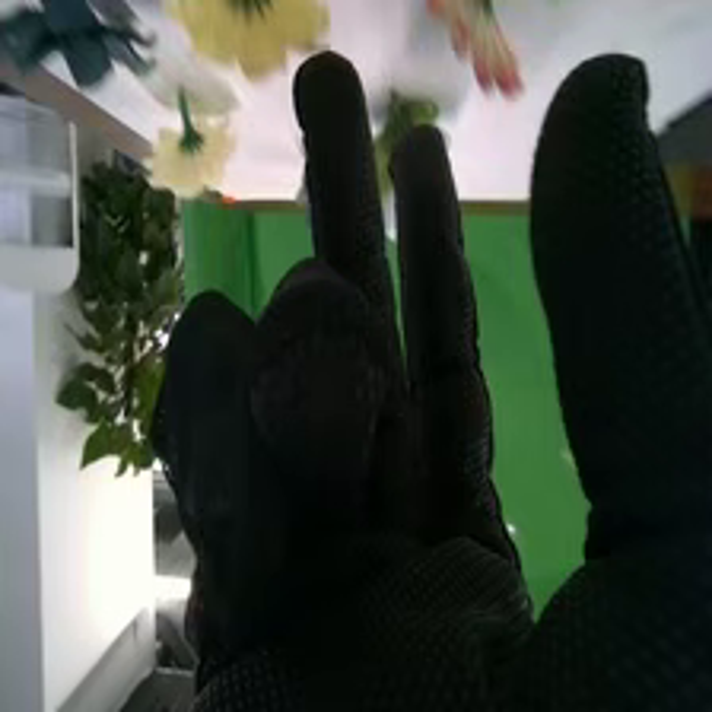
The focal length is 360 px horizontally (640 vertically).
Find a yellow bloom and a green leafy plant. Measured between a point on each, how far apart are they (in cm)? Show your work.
Yellow bloom: pixel (182, 163), depth: about 17.9 cm
Green leafy plant: pixel (128, 284), depth: about 255.4 cm
Offset in the image plane: about 157.9 cm
Depth offset = 255.4 - 17.9 = 237.5 cm
Straight-line distance = sqrt(offset in the image plane^2 + depth offset^2) = sqrt(157.9^2 + 237.5^2) = 285.2 cm
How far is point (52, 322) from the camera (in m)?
2.344
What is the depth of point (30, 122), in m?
2.153
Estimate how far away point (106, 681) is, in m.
2.709
